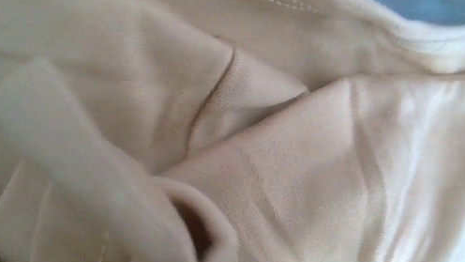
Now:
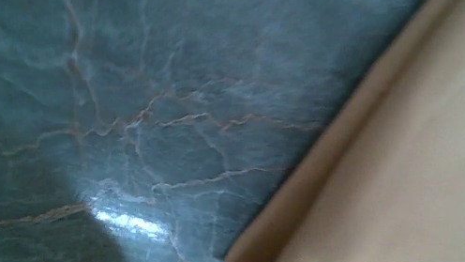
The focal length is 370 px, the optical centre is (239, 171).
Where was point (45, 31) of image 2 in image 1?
out of view
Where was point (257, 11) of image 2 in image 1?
out of view
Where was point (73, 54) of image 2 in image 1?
out of view
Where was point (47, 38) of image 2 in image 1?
out of view
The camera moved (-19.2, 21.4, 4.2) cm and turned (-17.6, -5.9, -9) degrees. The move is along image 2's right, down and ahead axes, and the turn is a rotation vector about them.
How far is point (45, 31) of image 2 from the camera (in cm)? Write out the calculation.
In image 1: out of view, so can't triangulate
Estimated depth ~ 6.3 cm
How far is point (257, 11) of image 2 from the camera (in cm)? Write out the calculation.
In image 1: out of view, so can't triangulate
Estimated depth ~ 7.7 cm
